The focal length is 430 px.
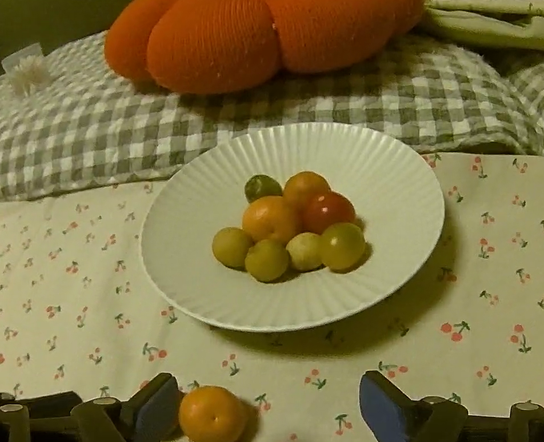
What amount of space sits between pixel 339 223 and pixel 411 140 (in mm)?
134

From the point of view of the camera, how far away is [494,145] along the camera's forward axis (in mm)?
326

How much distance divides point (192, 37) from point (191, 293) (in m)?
0.233

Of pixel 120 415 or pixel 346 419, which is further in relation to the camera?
pixel 346 419

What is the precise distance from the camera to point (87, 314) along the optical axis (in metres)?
0.299

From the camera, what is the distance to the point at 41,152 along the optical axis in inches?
17.50

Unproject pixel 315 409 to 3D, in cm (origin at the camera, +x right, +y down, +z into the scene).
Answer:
(2.4, 10.2, 21.6)

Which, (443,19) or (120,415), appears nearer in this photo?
(120,415)

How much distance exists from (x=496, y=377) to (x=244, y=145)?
0.270 meters

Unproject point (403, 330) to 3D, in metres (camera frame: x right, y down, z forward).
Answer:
(0.080, 0.065, 0.244)

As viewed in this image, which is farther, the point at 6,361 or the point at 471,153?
the point at 471,153

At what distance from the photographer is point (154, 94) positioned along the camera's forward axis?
44.1 cm

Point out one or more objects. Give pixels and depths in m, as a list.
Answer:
- orange pumpkin cushion (263, 20): 0.348 m
- white ribbed plate (184, 283): 0.265 m

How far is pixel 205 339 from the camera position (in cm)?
26.7

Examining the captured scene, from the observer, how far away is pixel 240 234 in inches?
11.23

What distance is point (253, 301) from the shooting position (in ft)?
0.834

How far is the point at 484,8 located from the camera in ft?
1.418

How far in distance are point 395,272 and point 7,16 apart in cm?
115.2
